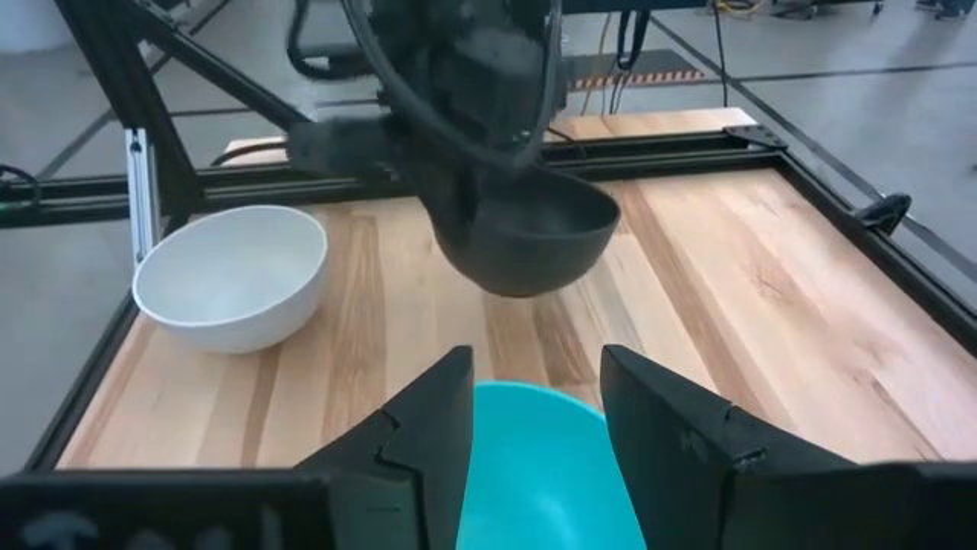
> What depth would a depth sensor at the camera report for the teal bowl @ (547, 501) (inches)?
10.5 in
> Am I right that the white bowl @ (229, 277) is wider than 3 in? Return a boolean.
true
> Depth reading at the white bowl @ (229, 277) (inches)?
18.2 in
